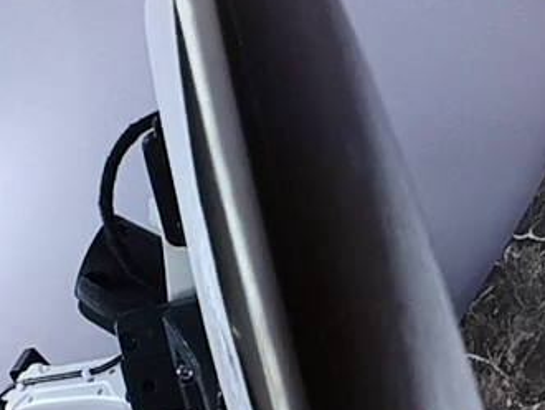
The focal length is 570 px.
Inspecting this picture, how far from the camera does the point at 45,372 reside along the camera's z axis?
1.507 ft

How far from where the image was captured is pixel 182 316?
232 mm

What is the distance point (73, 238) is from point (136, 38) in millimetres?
258

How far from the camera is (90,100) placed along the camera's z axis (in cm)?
67.6

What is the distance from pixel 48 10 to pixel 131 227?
0.48 m

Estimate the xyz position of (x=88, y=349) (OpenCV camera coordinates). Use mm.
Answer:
(-243, 182, 697)

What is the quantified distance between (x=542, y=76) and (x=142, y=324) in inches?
25.99

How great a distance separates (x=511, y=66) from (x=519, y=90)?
1.30 inches

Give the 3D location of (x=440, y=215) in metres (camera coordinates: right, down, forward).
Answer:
(0.215, 0.012, 0.705)

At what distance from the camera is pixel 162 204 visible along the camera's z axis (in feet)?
0.75

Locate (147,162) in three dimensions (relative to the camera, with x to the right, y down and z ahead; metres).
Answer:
(-0.050, -0.017, 0.222)

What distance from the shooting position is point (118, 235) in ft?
1.02

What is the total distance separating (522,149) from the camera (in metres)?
0.70

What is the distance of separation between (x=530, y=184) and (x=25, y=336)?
70.7cm

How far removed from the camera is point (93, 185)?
2.243 ft

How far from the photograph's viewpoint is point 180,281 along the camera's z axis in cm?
25.4

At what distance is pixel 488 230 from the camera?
709mm

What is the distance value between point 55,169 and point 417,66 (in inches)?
18.54
